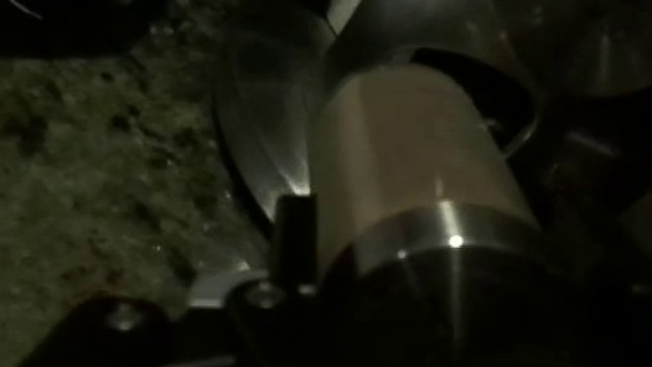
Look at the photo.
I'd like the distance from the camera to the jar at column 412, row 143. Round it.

~17cm

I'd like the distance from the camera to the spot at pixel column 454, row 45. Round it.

~24cm

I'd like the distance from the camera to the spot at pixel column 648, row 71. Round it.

~23cm

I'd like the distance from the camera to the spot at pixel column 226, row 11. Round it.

~35cm

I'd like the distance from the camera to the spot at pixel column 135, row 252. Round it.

~25cm

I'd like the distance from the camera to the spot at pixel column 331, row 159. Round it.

~18cm

